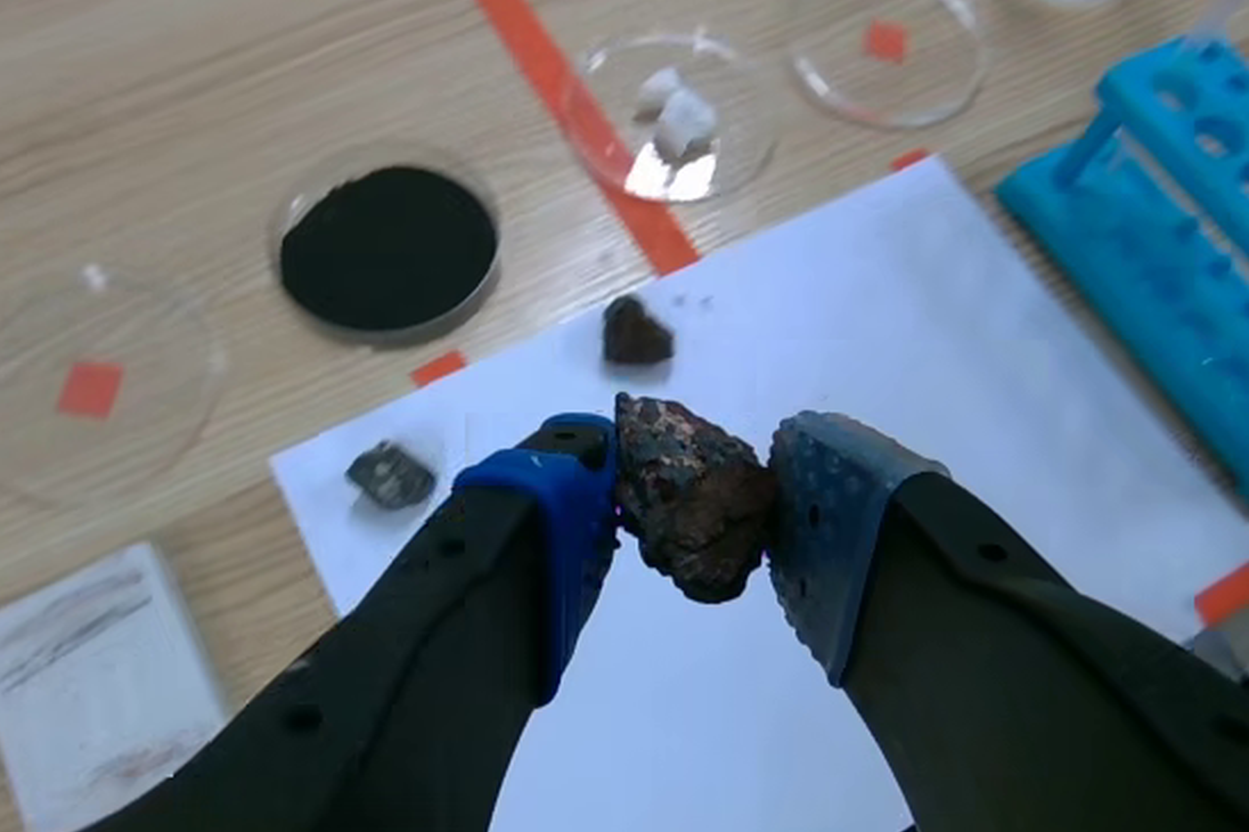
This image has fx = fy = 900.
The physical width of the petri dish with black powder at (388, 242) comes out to 8.6 cm.
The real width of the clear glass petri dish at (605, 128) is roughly 8.8 cm.
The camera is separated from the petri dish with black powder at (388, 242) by 34.7 cm.
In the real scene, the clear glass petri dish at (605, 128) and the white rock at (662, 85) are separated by 2.9 cm, point to point.
